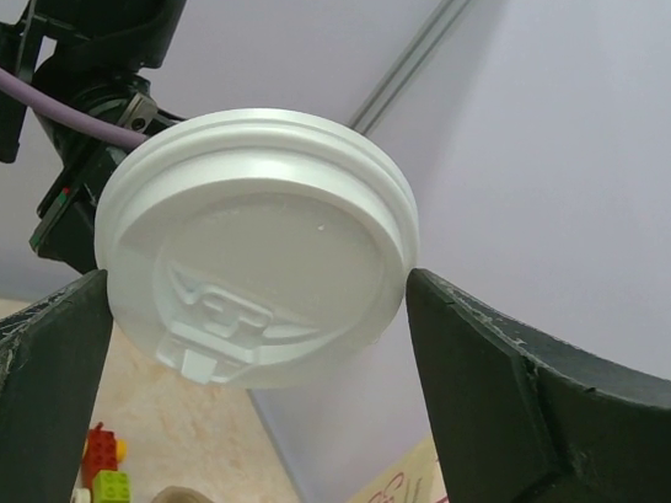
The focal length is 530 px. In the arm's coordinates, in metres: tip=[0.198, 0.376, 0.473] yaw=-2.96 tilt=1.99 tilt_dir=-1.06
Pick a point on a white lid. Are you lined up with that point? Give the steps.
White lid: at (257, 219)
Going straight down, the gripper lands: below the image
Gap right in the image ≈ -0.015 m
Gap up in the image ≈ -0.017 m (measured parallel to the ground, though from here the point appears above the landing spot)
Image right, in the arm's axes = (cos(yaw), sin(yaw)) = (cos(-2.96), sin(-2.96)) = (-0.984, -0.181)
Image up, in the arm's axes = (-sin(yaw), cos(yaw)) = (0.181, -0.984)
Move = gap right × image right + gap up × image up = -0.015 × (-0.984, -0.181) + (-0.017) × (0.181, -0.984) = (0.012, 0.019) m
New position = tip + move = (0.198, 0.376) + (0.012, 0.019) = (0.210, 0.395) m
Length of the move = √(0.012² + 0.019²) = 0.022 m
Lined up (within 0.02 m)? 0.022 ≥ 0.02, so no
